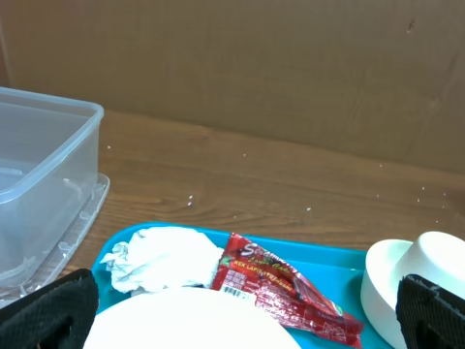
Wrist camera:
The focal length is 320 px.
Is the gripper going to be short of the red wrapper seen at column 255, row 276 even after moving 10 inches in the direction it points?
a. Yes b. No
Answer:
b
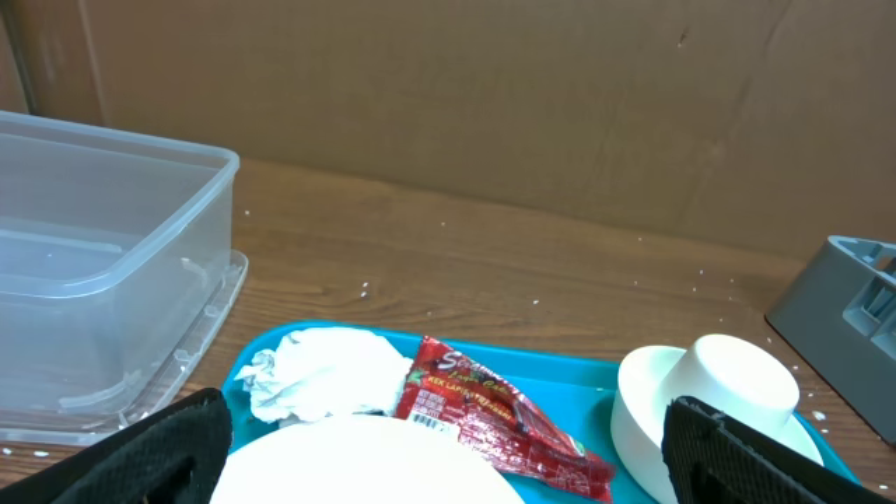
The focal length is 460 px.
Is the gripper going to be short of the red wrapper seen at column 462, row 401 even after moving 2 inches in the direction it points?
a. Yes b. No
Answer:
a
